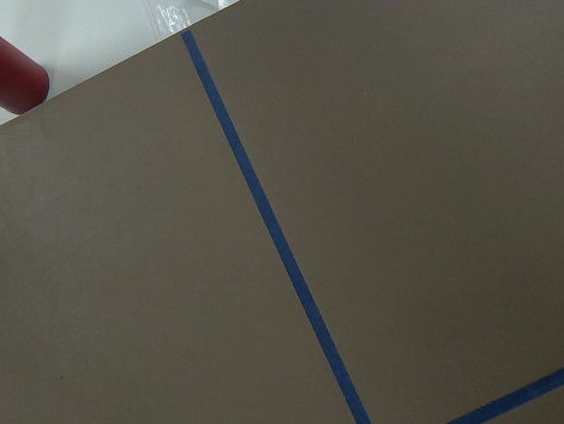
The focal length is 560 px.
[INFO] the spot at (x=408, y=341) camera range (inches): 17
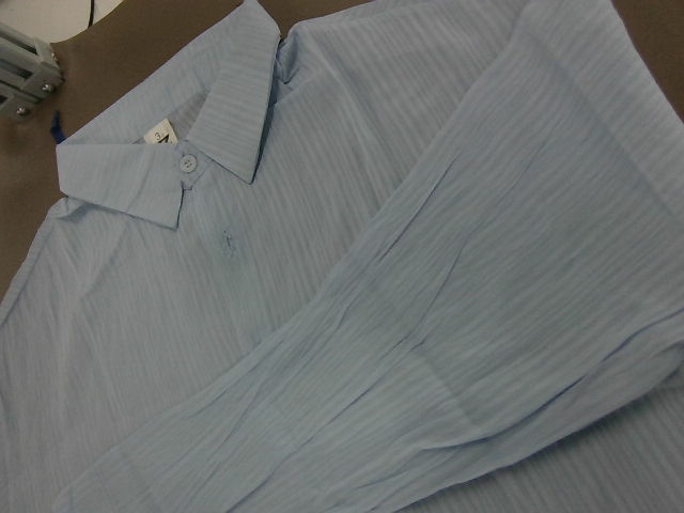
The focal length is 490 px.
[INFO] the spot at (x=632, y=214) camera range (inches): 9
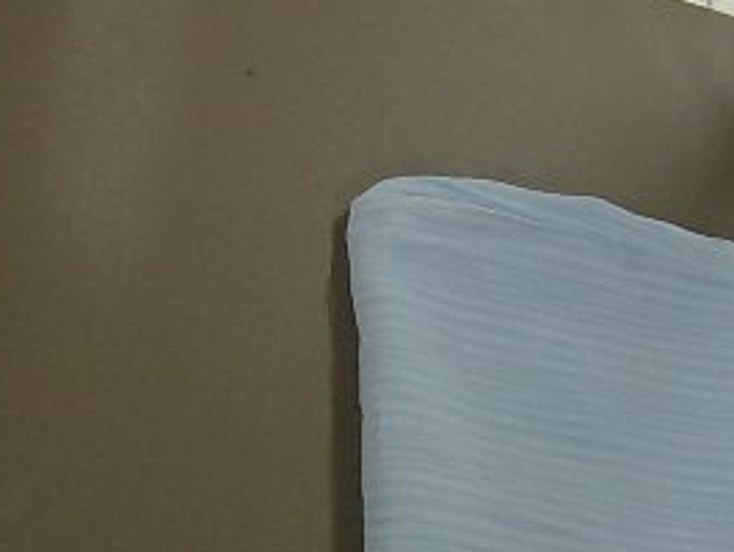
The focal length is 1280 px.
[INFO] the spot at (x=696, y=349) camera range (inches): 19
